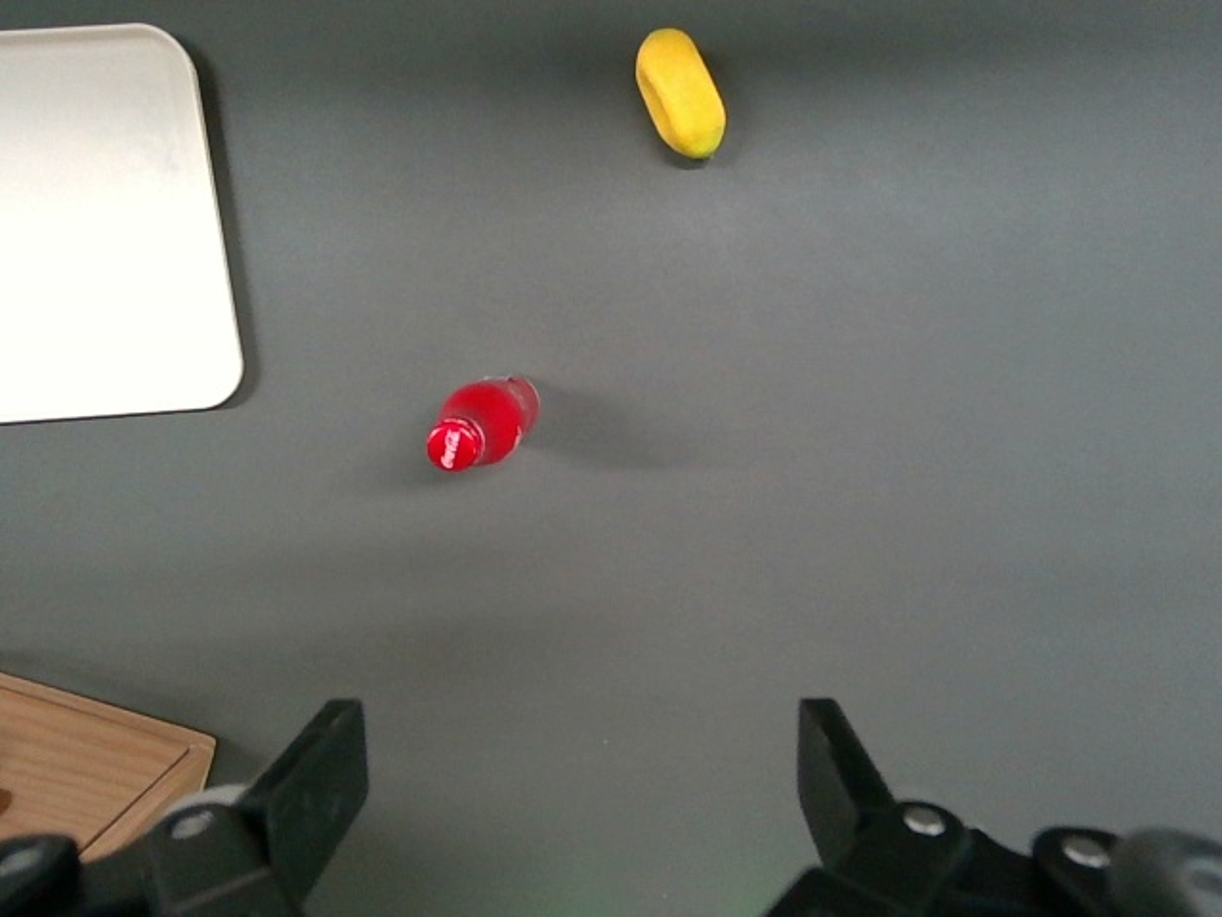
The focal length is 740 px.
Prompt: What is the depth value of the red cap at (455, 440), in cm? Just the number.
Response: 39.4

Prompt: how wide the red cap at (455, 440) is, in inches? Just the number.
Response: 1.2

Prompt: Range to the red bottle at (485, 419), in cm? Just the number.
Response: 42.5

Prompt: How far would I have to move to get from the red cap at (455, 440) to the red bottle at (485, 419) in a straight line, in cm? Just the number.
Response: 3.5

